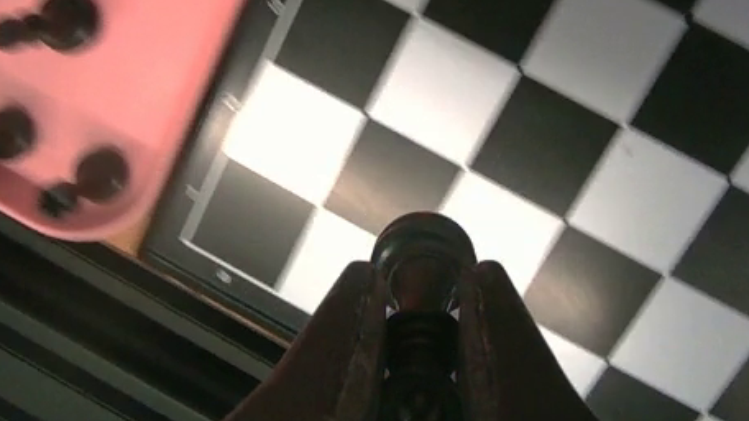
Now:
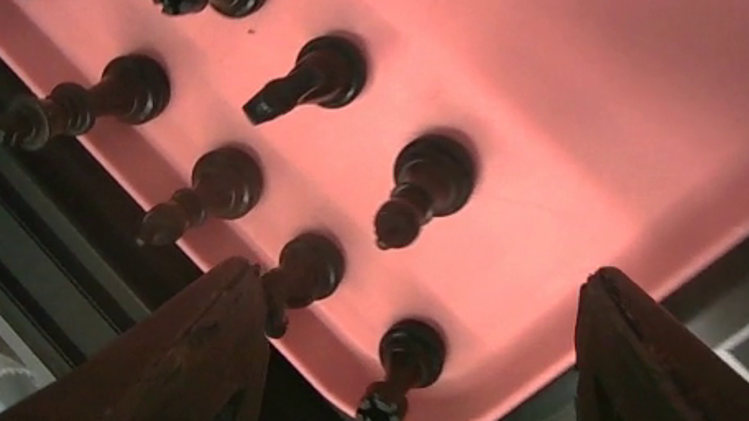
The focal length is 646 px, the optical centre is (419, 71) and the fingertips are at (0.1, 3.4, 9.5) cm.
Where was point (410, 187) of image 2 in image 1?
[49, 33]
